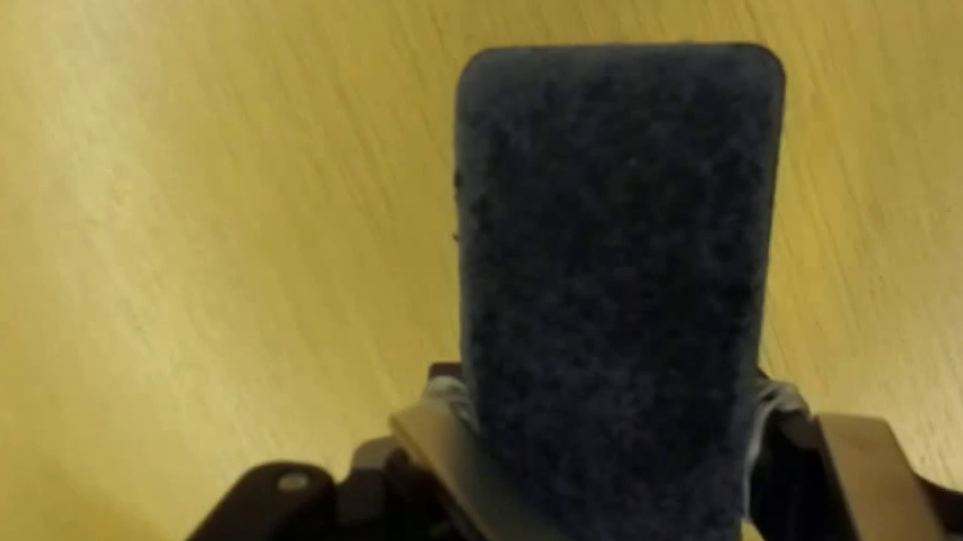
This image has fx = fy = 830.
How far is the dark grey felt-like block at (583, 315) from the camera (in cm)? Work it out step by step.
Actual size ≈ 5.2 cm
Opposite edges: (463, 308), (760, 327)
Size in pixels = √((760 − 463)² + (327 − 308)²) = 298 px
Depth = focal length × actual size / size in pixels = 830 × 5.2 / 298 = 14.5 cm
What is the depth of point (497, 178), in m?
0.140
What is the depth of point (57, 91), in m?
0.320
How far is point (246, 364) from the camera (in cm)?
33.7
